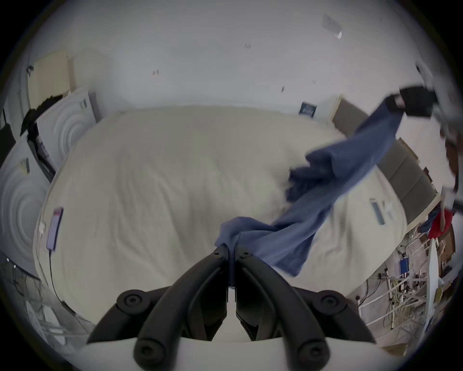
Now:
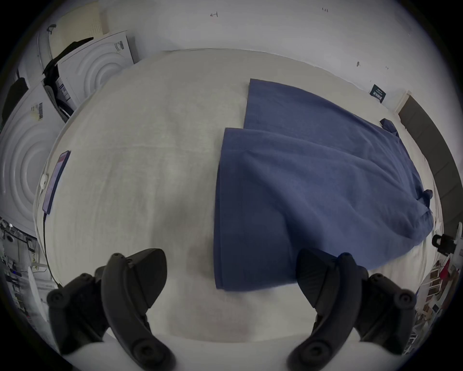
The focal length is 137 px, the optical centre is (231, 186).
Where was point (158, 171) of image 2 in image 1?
[119, 231]
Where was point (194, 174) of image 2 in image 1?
[132, 232]
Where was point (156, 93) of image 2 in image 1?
[112, 180]
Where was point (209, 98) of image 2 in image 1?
[139, 187]
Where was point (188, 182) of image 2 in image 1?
[130, 235]
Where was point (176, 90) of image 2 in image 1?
[123, 178]
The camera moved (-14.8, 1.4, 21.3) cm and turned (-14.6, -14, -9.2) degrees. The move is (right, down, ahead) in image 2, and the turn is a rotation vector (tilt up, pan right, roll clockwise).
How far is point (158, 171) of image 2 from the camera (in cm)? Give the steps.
Match in image 1: (119, 231)
Lens distortion: too large to triangulate
Depth: about 14.3 cm
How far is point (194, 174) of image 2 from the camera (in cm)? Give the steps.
Match in image 1: (132, 232)
Lens distortion: too large to triangulate
Depth: about 14.2 cm
